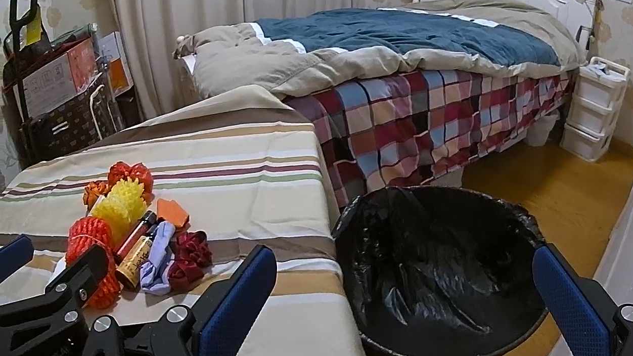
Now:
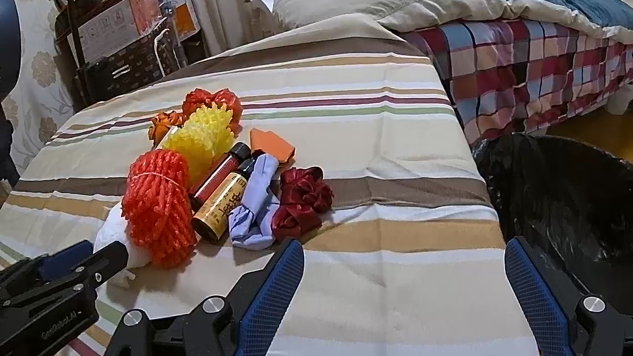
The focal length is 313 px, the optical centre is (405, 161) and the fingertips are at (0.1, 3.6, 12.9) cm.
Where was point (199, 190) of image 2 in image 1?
[120, 249]
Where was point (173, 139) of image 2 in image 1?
[99, 208]
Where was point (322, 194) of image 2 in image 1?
[203, 253]
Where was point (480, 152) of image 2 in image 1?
[352, 208]
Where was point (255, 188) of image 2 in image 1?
[157, 248]
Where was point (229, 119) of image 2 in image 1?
[141, 191]
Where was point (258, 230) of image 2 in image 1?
[160, 280]
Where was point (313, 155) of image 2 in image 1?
[203, 220]
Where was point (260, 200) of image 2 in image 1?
[160, 257]
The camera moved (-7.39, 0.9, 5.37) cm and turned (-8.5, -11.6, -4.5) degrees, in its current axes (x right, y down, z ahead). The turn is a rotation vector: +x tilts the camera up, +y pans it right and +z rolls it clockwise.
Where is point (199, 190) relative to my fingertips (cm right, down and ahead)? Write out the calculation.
In image 1: (120, 249)
Lens distortion: too large to triangulate
Depth ≈ 19.5 cm
Right of the camera ≈ -15.3 cm
Down from the camera ≈ 2.2 cm
Offset = (right, down, depth) − fingertips = (-15.3, 2.2, 19.5) − (0.1, 3.6, 12.9) = (-15.4, -1.4, 6.6) cm
Is that point where the fingertips would close? no
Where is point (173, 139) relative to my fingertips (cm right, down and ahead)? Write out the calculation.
In image 1: (99, 208)
Lens distortion: too large to triangulate
Depth ≈ 19.6 cm
Right of the camera ≈ -18.3 cm
Down from the camera ≈ -1.7 cm
Offset = (right, down, depth) − fingertips = (-18.3, -1.7, 19.6) − (0.1, 3.6, 12.9) = (-18.4, -5.3, 6.7) cm
Is that point where the fingertips would close? no
